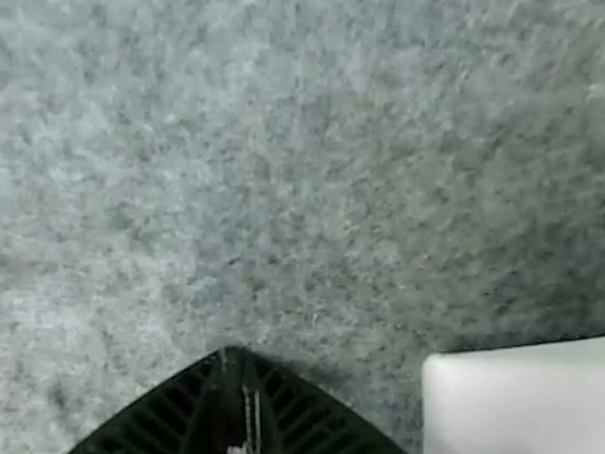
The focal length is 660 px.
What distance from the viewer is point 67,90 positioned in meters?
0.097

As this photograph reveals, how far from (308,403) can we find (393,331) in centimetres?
1.9

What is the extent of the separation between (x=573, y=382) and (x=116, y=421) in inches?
3.09

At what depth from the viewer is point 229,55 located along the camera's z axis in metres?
0.097

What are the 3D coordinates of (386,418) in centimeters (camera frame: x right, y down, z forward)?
(1.5, 3.5, 11.9)

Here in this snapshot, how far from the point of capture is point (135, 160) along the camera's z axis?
0.101 metres

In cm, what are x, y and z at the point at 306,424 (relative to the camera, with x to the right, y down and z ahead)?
(0.1, 3.1, 10.2)

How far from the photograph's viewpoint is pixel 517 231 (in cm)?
10.8

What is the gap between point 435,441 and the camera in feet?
0.398

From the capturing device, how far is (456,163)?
103mm

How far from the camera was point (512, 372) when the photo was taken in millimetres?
117

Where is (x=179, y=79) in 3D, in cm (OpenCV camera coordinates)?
(-1.8, -2.2, 9.7)

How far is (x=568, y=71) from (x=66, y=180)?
0.077 meters

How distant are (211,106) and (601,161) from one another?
2.36 inches

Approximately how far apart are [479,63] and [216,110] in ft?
0.127

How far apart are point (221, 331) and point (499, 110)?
5.7cm

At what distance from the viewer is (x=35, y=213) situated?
104 mm

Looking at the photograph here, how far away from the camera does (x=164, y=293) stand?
109 mm
